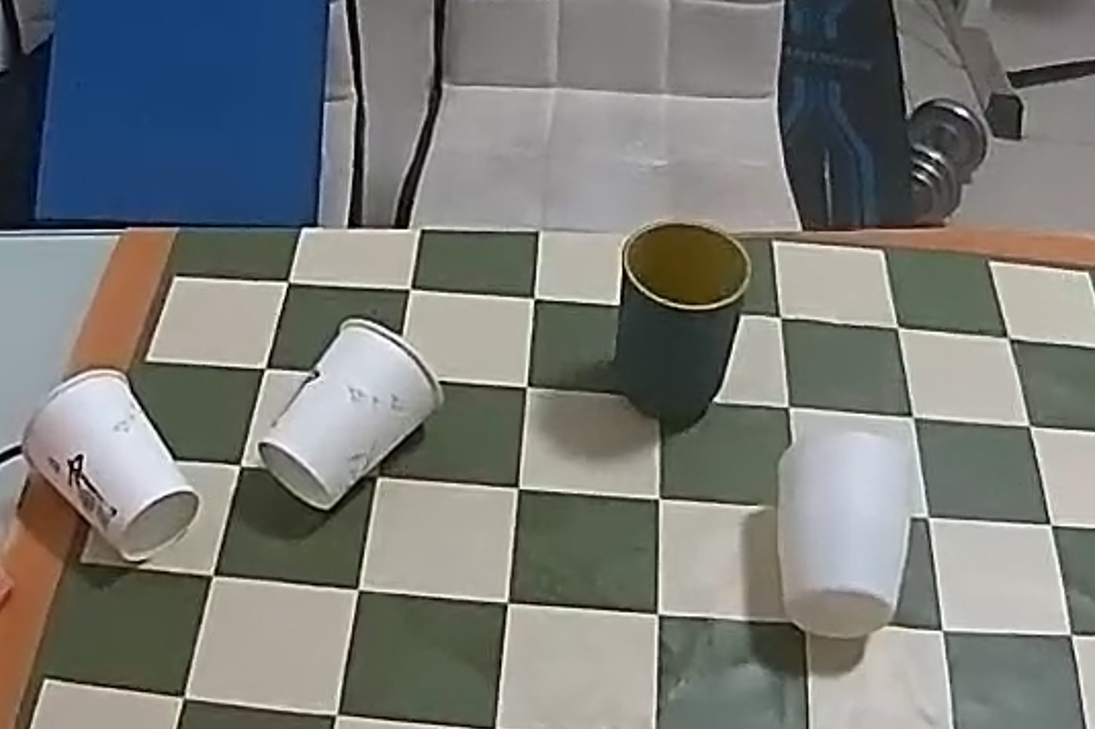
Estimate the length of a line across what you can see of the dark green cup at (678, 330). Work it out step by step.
Actual size ≈ 12.0 cm
Endpoints: (669, 427), (690, 221)
Size in pixels = √((690 - 669)² + (427 - 221)²) = 207 px
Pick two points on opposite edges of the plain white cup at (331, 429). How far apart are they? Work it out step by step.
Actual size ≈ 10.1 cm
Endpoints: (283, 483), (408, 345)
Size in pixels = √((408 - 283)² + (483 - 345)²) = 186 px
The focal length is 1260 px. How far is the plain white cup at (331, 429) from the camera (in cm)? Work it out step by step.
Distance from the camera = focal length · actual size / size in pixels = 1260 · 10.1 / 186 = 68.4 cm
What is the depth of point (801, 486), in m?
0.636
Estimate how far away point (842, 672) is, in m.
0.627
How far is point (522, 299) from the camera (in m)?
0.803
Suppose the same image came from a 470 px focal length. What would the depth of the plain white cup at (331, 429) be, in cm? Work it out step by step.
Distance from the camera = focal length · actual size / size in pixels = 470 · 10.1 / 186 = 25.5 cm
